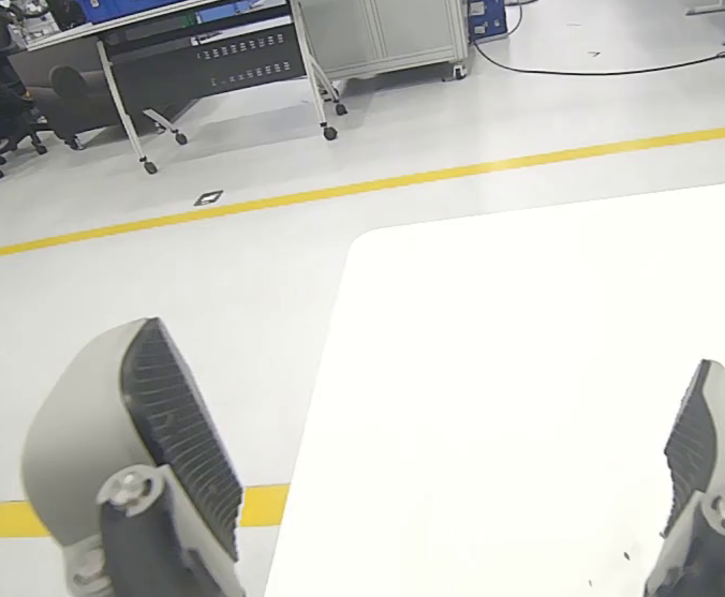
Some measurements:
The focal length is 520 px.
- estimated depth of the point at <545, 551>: 26.1 cm
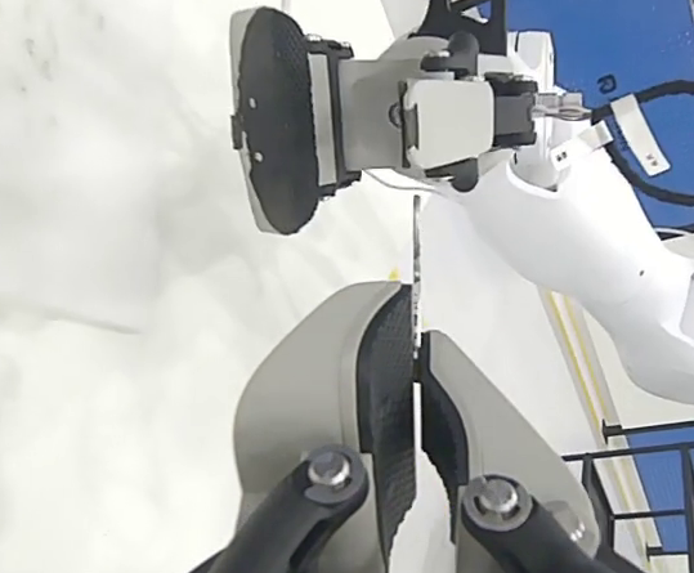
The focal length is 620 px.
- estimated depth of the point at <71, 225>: 29.4 cm
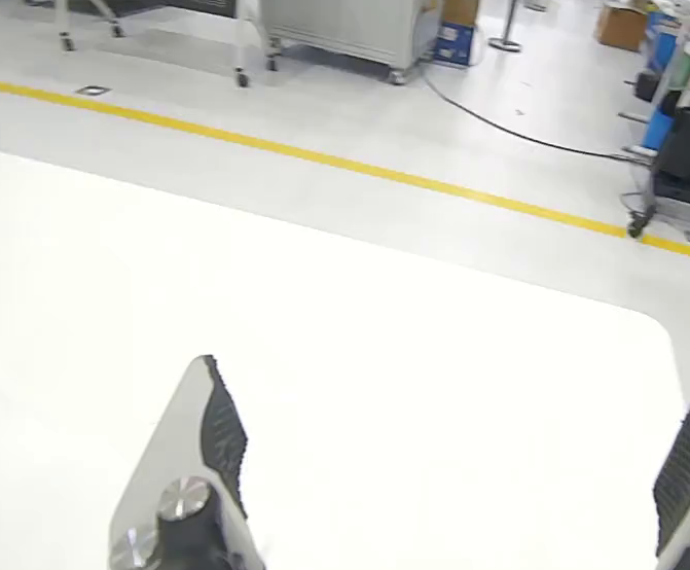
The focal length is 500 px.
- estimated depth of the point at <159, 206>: 57.1 cm
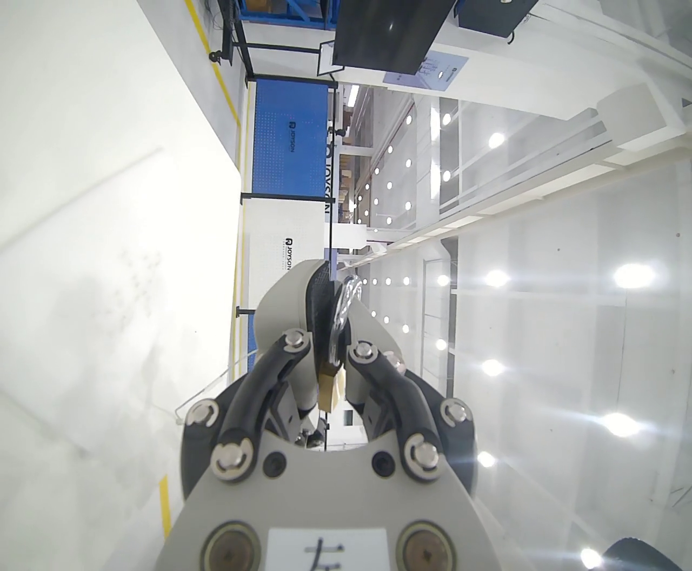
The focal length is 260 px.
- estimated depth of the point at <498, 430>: 591.7 cm
